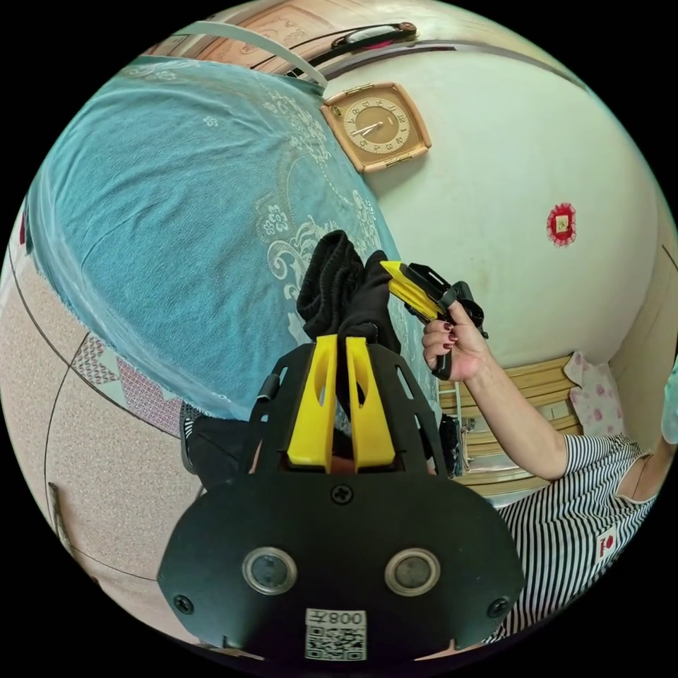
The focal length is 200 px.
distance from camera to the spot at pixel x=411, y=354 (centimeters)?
85.9 cm.
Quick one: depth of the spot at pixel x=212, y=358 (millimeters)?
154 mm.
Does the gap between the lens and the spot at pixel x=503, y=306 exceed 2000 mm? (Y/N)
N.
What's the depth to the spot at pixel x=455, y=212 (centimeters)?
79.4 cm.
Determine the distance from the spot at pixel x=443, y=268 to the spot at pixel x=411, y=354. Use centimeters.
64.4 cm.
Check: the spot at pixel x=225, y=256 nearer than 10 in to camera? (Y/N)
Y.
